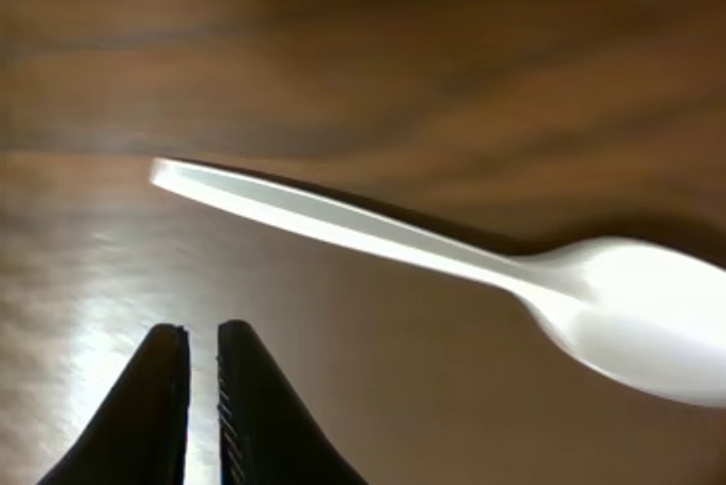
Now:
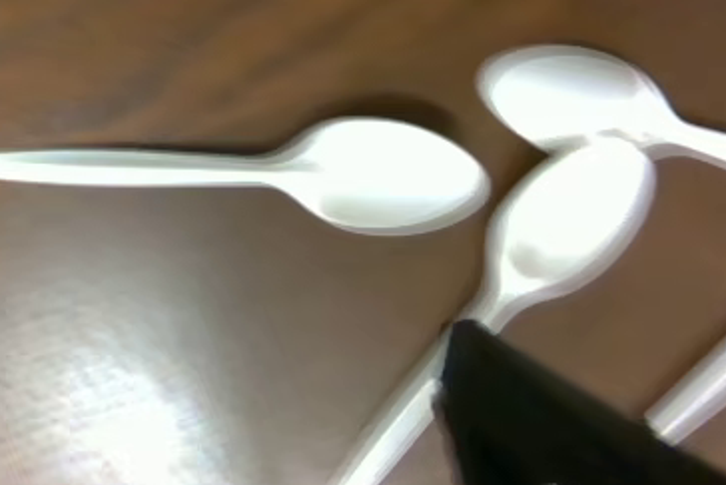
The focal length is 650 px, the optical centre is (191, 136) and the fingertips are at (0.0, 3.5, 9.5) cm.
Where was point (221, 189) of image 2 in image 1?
[451, 278]
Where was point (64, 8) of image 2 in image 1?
[319, 5]
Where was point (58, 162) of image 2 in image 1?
[248, 194]
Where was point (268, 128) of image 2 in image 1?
[530, 223]
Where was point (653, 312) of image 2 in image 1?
out of view
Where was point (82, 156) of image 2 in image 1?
[282, 193]
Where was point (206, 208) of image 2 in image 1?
[425, 293]
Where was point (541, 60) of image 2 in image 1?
out of view
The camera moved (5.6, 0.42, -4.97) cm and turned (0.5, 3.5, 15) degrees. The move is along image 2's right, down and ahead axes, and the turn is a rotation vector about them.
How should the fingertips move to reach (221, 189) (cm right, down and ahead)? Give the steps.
Match in image 1: (451, 278)
Lens distortion: small
Without the rotation = (451, 278) rotated by (-0.5, -3.5, -15) degrees = (434, 215)
Parallax in x = 434 - 221 = 213 px
Pixels from centre = 434 - 191 = 243 px
Depth = (focal length * move right - pixels from centre * move ahead) / parallax = (650 * 5.6 - 243 * (-4.97)) / 213 = (3640 - (-1207.71)) / 213 = 4847.71 / 213 = 22.8 cm
Right of the camera = (x - centre x) * depth / focal length = (221 - 191) * 22.8 / 650 = 1.1 cm
Down from the camera = (y - centre y) * depth / focal length = (189 - 136) * 22.8 / 650 = 1.9 cm
From the fingertips = (right, down, depth) - fingertips = (1.1, 1.9, 22.8) - (0.0, 3.5, 9.5) = (1.1, -1.6, 13.3) cm
Is that point where the fingertips would close? no
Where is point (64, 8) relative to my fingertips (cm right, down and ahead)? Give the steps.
Match in image 1: (319, 5)
Lens distortion: small
Without the rotation = (319, 5) rotated by (-0.5, -3.5, -15) degrees = (241, -11)
Parallax in x = 241 - 64 = 177 px
Pixels from centre = 241 - 191 = 50 px
Depth = (focal length * move right - pixels from centre * move ahead) / parallax = (650 * 5.6 - 50 * (-4.97)) / 177 = (3640 - (-248.5)) / 177 = 3888.5 / 177 = 22.0 cm
Right of the camera = (x - centre x) * depth / focal length = (64 - 191) * 22.0 / 650 = -4.3 cm
Down from the camera = (y - centre y) * depth / focal length = (8 - 136) * 22.0 / 650 = -4.3 cm
From the fingertips = (right, down, depth) - fingertips = (-4.3, -4.3, 22.0) - (0.0, 3.5, 9.5) = (-4.3, -7.8, 12.5) cm
Is that point where the fingertips would close? no
